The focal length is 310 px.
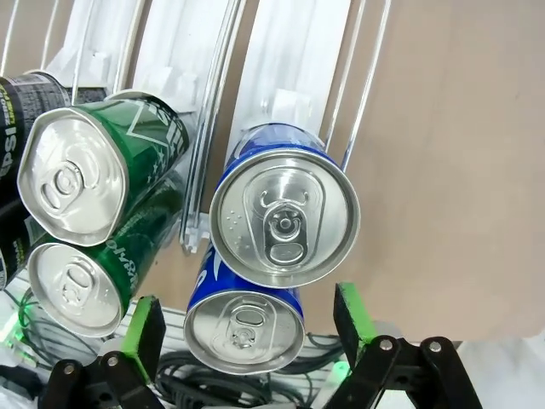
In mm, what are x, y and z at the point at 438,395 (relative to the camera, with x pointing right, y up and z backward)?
(50, -56, -72)

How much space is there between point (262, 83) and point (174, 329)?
17.03 inches

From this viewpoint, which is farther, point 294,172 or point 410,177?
point 410,177

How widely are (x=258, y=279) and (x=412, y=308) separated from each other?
0.854 ft

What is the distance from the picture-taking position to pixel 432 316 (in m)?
0.309

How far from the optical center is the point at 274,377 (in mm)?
529

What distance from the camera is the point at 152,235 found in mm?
165

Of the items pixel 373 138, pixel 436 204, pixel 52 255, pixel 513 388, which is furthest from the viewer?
pixel 513 388

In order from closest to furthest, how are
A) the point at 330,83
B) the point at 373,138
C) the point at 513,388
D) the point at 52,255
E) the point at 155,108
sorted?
the point at 52,255 → the point at 155,108 → the point at 330,83 → the point at 373,138 → the point at 513,388

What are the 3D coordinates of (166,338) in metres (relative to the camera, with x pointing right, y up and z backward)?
(-0.189, -0.225, -0.493)

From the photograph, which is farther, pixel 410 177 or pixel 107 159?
pixel 410 177

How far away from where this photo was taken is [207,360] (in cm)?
12.6

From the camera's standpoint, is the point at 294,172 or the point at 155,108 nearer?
the point at 294,172

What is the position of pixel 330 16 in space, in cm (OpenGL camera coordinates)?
(4.2, 14.2, -19.3)

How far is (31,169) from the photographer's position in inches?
3.55

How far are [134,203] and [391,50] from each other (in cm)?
21.3

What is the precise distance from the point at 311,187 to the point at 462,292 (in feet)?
0.995

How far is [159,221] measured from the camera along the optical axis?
0.593 ft

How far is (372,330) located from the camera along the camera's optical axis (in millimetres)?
102

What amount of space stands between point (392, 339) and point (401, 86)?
0.651 feet

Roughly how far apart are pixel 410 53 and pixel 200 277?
22.3 centimetres

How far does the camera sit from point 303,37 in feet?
0.653

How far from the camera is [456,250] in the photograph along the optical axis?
10.94 inches
